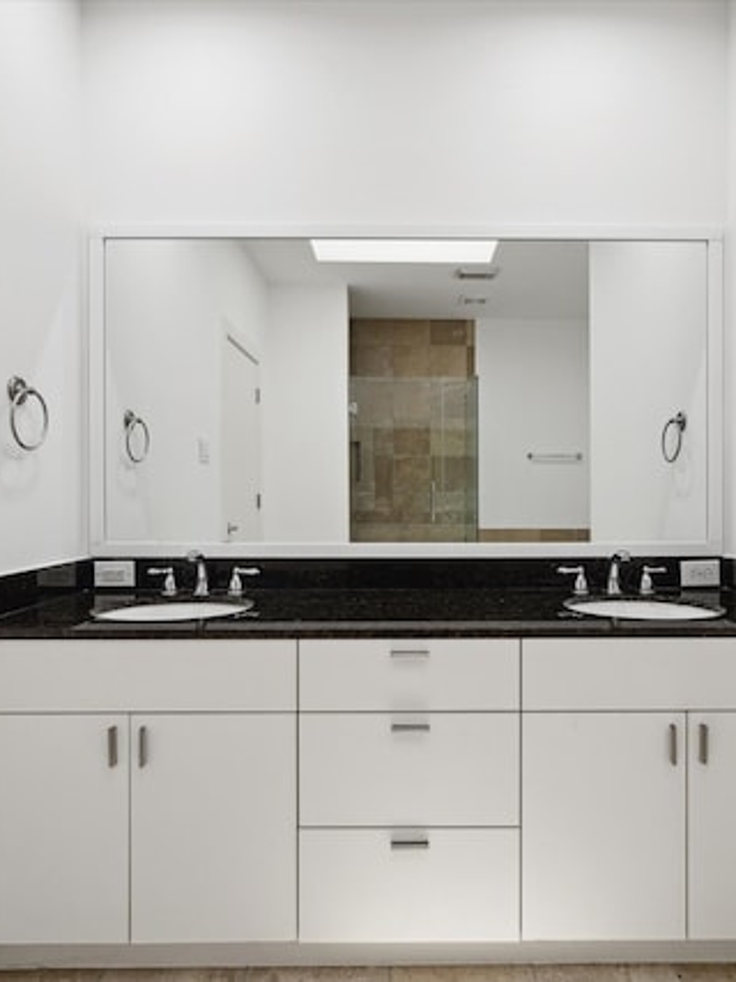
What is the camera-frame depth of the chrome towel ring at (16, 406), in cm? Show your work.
Edges: (22, 377), (28, 452)
Physical size across the line of sight ≈ 20.1 cm
Size in pixels = √((28 − 22)² + (452 − 377)²) = 75 px
Focal length ≈ 800 px
Depth = focal length × physical size / size in pixels = 800 × 20.1 / 75 = 214.4 cm
